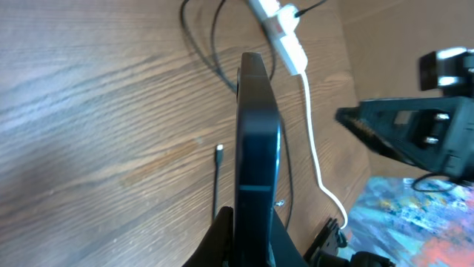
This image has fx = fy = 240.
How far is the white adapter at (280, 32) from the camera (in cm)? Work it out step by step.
Physical span ≈ 6.5 cm
Edge pixels: (270, 39), (297, 23)
Apparent span = √((297 - 270)² + (39 - 23)²) = 31 px
Distance from the camera = focal length · physical span / apparent span = 240 · 6.5 / 31 = 50.3 cm
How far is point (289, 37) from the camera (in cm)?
53.7
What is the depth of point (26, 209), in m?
0.228
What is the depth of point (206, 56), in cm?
40.2
